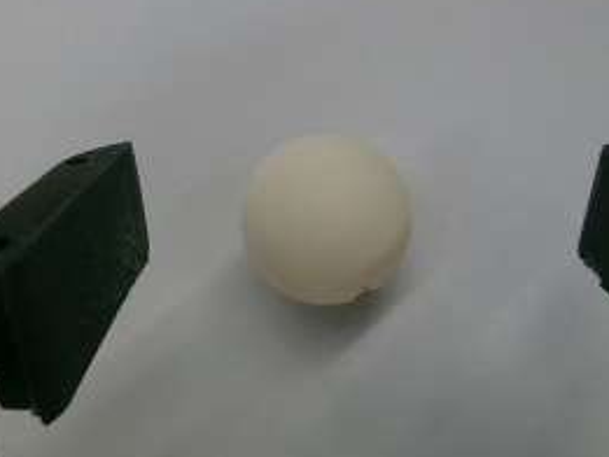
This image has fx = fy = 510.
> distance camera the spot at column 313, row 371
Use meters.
Somewhere near 0.122 m.
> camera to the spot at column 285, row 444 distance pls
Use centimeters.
11.6 cm from the camera.
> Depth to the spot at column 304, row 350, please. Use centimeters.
It's 12.4 cm away.
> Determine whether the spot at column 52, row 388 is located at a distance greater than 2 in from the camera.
yes
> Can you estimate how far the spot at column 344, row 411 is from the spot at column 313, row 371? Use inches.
It's about 0.4 in.
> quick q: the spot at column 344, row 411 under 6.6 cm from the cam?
no
